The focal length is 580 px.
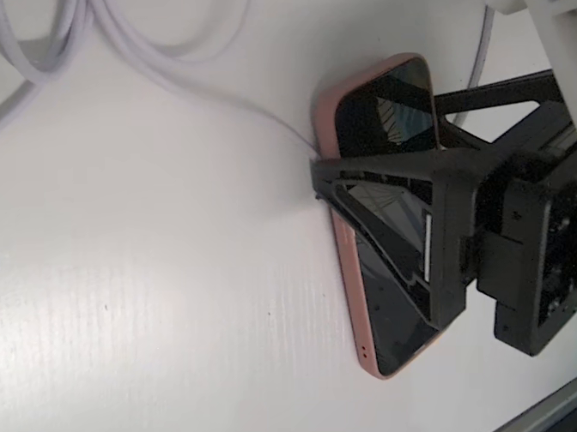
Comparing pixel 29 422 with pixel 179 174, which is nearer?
pixel 29 422

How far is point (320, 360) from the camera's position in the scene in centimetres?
31.2

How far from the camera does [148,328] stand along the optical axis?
23.5cm

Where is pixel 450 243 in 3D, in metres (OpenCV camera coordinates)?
(0.057, 0.008, 0.250)

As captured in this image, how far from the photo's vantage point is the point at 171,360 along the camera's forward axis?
0.245m

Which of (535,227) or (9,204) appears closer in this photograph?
(9,204)

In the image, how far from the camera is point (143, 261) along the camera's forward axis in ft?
0.748

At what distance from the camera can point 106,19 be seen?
0.197m

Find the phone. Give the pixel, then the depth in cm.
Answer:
(386,113), 30.4 cm

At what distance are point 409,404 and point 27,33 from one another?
291 millimetres

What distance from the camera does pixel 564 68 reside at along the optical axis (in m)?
0.227

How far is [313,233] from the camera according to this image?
29.5 centimetres

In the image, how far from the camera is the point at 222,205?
0.253 m

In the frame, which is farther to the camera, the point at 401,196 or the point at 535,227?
the point at 401,196

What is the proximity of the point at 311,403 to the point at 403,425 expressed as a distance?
0.264ft

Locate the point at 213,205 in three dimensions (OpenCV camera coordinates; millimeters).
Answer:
(-33, -4, 249)

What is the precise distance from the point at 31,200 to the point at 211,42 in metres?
0.098

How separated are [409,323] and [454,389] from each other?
0.266 feet
